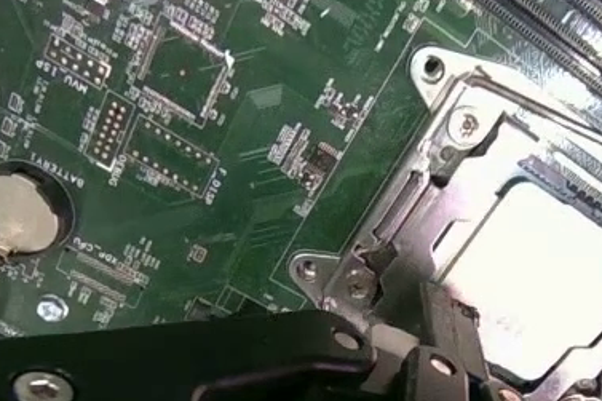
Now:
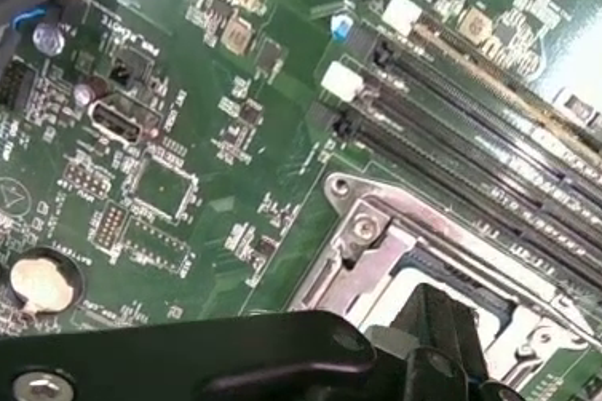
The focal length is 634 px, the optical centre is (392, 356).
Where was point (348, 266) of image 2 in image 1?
[439, 182]
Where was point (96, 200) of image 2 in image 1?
[91, 91]
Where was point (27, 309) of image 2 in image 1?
out of view
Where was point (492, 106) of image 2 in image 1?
out of view
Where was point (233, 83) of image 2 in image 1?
out of view
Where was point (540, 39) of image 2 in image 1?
out of view
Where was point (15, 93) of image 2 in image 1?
out of view
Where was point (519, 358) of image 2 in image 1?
out of view
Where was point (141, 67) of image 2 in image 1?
out of view
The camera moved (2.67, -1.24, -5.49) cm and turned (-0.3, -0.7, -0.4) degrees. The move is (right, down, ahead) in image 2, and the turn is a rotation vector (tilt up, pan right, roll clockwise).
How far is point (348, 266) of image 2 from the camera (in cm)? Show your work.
Match in image 1: (439, 182)
Lens distortion: small
With the camera's turn undone = (439, 182) rotated by (0.3, 0.7, 0.4) degrees = (448, 179)
Parallax in x = 448 − 348 = 100 px
Pixels from centre = 448 − 392 = 56 px
Depth = (focal length × move right − pixels from centre × move ahead) ÷ parallax = (634 × 2.67 − 56 × (-5.49)) ÷ 100 = (1692.78 − (-307.44)) ÷ 100 = 2000.22 ÷ 100 = 20.0 cm
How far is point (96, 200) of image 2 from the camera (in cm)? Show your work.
Match in image 1: (91, 91)
Lens distortion: small
With the camera's turn undone = (91, 91) rotated by (0.3, 0.7, 0.4) degrees = (102, 87)
Parallax in y = 87 − 200 = -113 px
Pixels from centre = 87 − 356 = -269 px
Depth = (focal length × move down − pixels from centre × move ahead) ÷ parallax = (634 × (-1.24) − (-269) × (-5.49)) ÷ (-113) = (-786.16 − 1476.81) ÷ (-113) = -2262.97 ÷ (-113) = 20.0 cm
